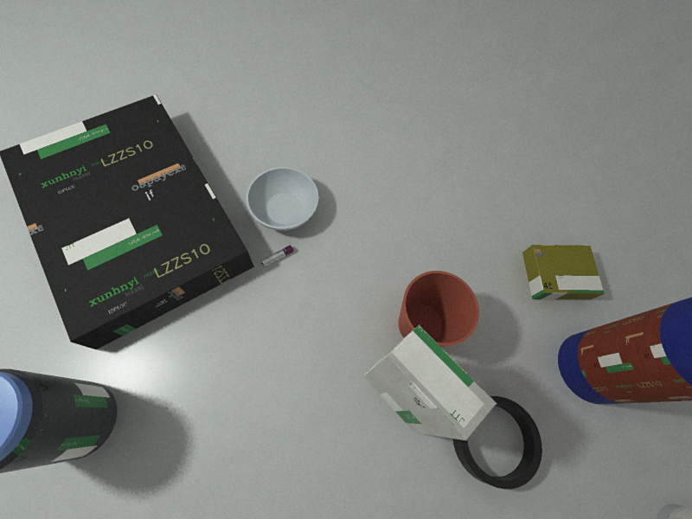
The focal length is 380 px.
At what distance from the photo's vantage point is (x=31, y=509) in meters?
0.38

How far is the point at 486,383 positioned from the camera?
1.519 ft

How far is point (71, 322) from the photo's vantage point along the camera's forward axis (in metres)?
0.40

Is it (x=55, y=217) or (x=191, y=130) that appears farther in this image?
(x=191, y=130)

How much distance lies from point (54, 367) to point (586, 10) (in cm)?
108.0

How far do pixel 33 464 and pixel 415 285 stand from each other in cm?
38.8

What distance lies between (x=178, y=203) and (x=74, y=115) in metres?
0.27

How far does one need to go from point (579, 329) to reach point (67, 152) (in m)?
0.70

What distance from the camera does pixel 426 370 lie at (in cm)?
30.2

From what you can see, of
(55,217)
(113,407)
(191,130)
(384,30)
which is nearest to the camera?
(113,407)

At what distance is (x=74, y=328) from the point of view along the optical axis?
0.40 meters

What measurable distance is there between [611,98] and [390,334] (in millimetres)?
594

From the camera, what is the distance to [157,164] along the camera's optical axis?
1.597 ft

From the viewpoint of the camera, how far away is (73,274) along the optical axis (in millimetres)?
424

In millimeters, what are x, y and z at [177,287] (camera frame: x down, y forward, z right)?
(32, 429, -191)

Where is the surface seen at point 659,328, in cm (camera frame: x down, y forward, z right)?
(6.2, 34.1, 28.3)

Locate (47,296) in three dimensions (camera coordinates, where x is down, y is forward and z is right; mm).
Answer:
(45, 464, -367)

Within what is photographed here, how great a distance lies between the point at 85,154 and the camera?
1.590 ft

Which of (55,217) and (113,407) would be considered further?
(55,217)

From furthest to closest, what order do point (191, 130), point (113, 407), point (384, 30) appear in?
point (384, 30)
point (191, 130)
point (113, 407)

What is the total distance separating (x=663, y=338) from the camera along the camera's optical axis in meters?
0.34

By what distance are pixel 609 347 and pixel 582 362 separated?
0.05 meters
